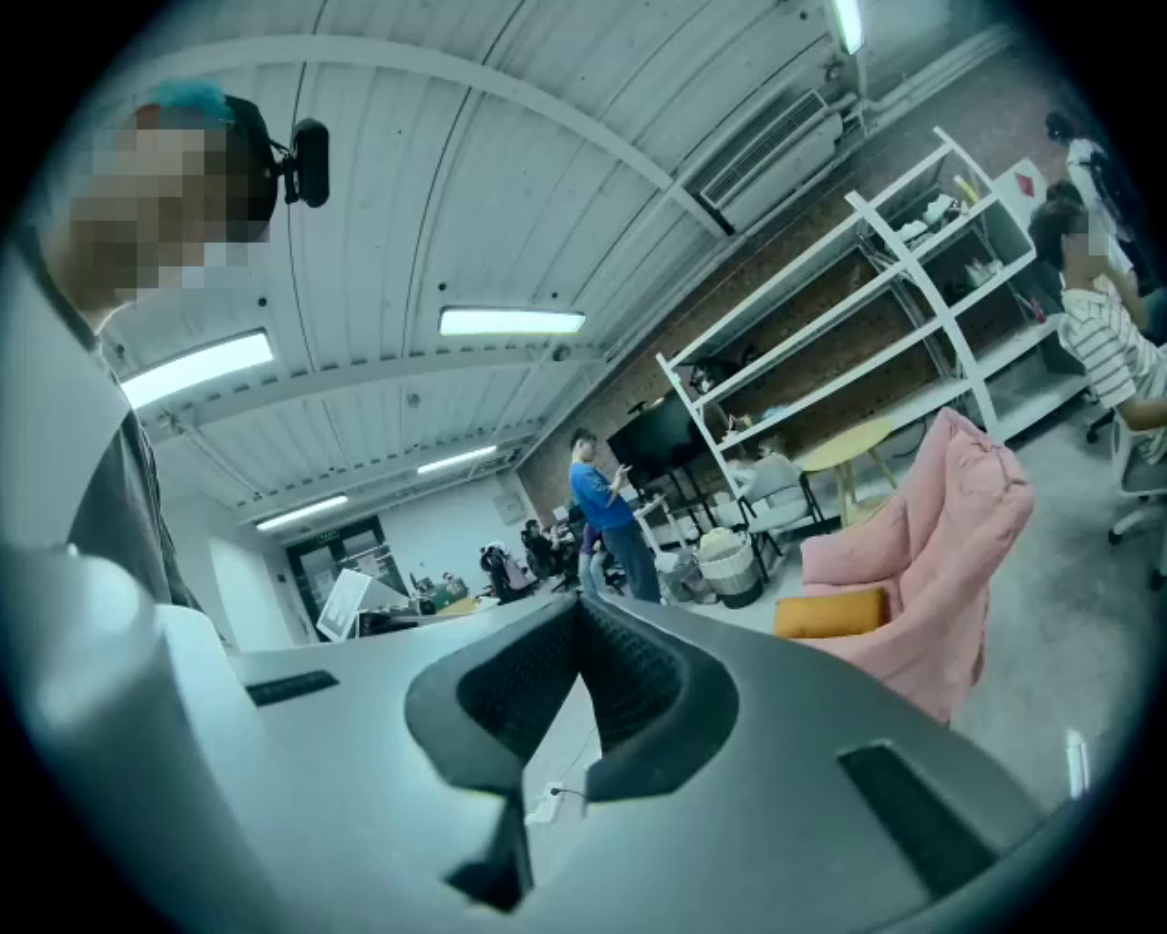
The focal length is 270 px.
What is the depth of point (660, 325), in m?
3.026
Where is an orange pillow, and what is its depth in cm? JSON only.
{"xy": [815, 621], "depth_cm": 61.1}
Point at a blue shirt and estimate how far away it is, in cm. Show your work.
Pixel: (589, 484)
Edge pixels: (571, 468), (618, 526)
Span in pixels = √((618 − 571)² + (526 − 468)²) = 75 px
Actual span ≈ 51.0 cm
Depth = focal length × actual span ÷ span in pixels = 270 × 51.0 ÷ 75 = 183.6 cm
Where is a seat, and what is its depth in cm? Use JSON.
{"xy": [779, 484], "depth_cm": 185.7}
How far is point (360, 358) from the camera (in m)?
1.827
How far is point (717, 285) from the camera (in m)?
2.423
